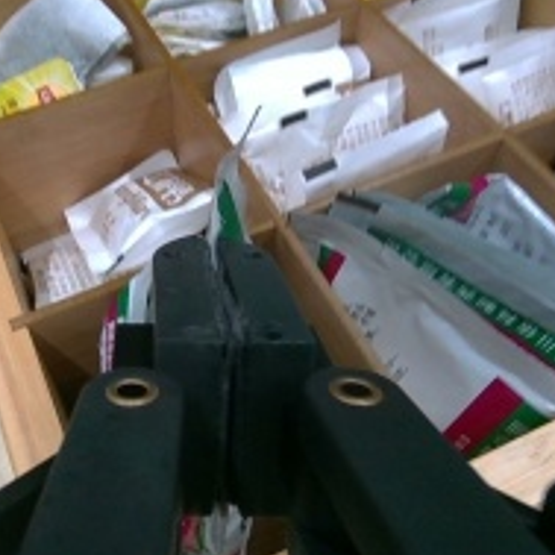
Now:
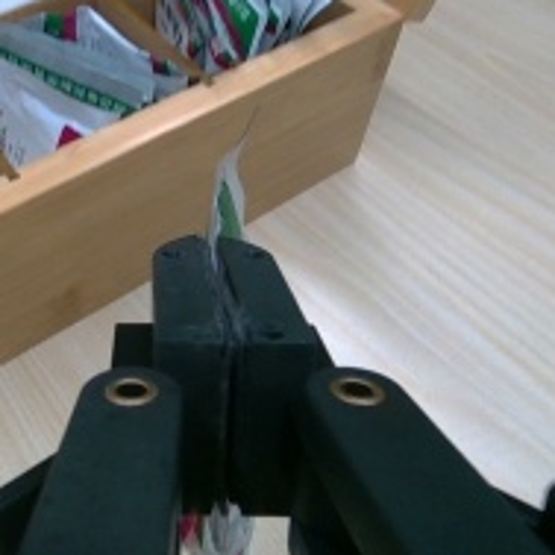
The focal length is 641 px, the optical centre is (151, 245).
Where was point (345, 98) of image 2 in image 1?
out of view
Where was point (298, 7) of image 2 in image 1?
out of view
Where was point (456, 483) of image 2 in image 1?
on the gripper
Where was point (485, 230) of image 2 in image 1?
out of view
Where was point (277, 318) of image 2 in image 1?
on the gripper
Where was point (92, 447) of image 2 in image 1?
on the gripper
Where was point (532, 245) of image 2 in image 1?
out of view
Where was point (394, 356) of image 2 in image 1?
out of view
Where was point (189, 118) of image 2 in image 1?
out of view
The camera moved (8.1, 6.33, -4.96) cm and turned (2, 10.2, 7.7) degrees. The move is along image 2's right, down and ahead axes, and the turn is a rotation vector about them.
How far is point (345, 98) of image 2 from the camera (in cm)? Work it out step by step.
Match in image 1: out of view, so can't triangulate
Depth ~ 24.0 cm
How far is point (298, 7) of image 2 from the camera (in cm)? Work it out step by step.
Match in image 1: out of view, so can't triangulate
Depth ~ 21.1 cm
